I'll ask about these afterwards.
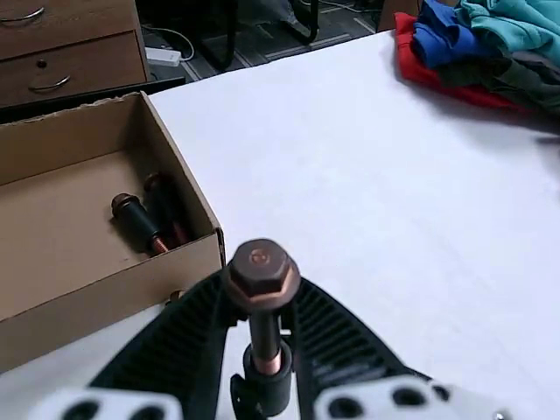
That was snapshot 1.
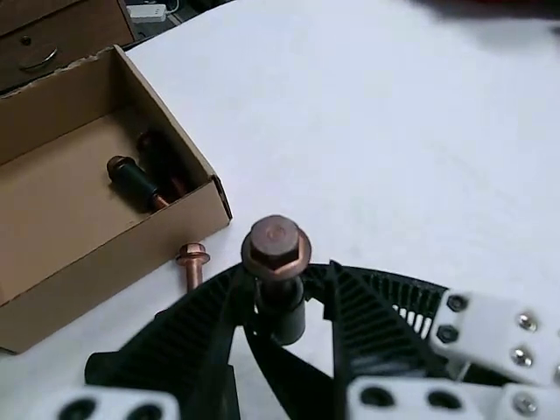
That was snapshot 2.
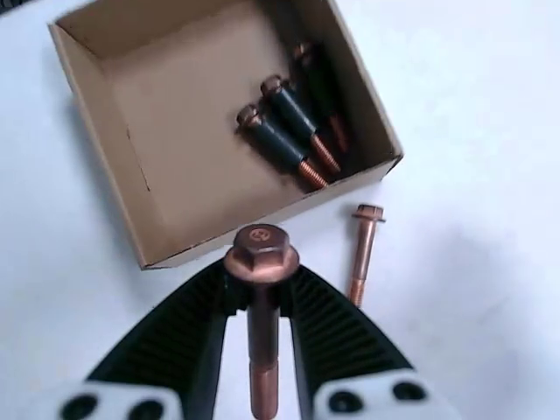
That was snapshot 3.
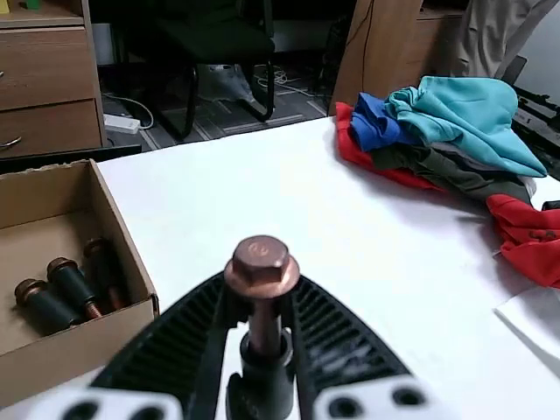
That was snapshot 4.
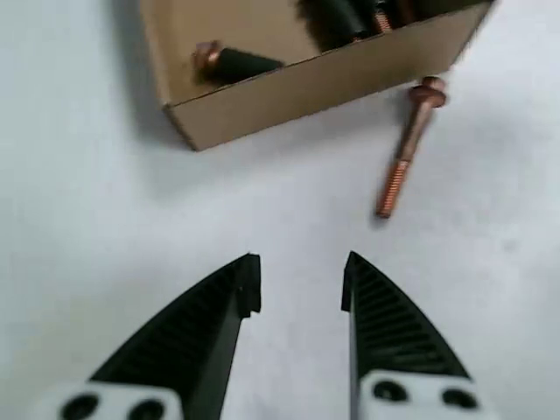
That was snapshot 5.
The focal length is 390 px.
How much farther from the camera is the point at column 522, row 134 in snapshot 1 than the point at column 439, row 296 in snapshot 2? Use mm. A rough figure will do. 271 mm
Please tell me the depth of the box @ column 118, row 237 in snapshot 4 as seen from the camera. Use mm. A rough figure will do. 288 mm
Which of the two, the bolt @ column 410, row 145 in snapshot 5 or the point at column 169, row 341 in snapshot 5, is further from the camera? the bolt @ column 410, row 145 in snapshot 5
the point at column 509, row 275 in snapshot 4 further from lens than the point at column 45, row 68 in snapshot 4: no
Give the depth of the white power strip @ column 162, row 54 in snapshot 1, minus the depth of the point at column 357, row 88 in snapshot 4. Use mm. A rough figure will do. -486 mm
